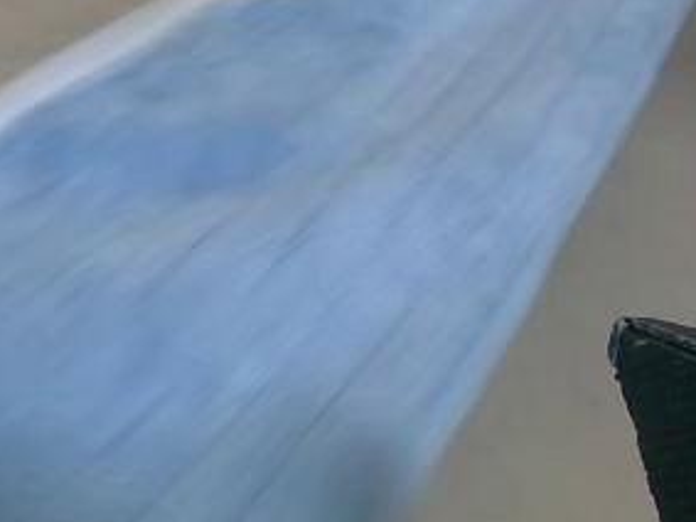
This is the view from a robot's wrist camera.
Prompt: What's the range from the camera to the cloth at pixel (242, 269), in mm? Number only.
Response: 162

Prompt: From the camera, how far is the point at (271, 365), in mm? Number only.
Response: 150

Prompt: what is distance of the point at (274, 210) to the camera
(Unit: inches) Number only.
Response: 7.0

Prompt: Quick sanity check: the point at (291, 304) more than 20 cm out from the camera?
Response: No

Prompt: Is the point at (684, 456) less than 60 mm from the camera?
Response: No

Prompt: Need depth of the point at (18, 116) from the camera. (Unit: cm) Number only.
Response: 18.6

